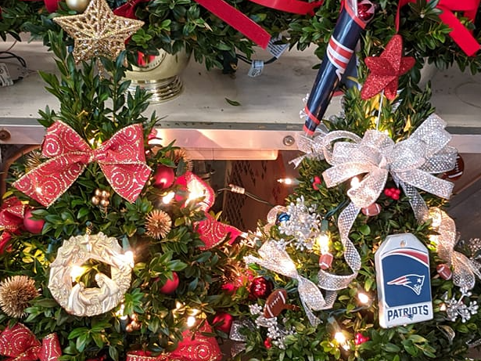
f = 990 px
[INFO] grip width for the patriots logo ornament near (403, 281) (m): 0.05
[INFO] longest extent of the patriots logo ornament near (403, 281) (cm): 9
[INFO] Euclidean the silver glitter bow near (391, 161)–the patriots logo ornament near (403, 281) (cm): 12
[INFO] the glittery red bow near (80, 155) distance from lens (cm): 99
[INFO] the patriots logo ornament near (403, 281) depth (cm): 100
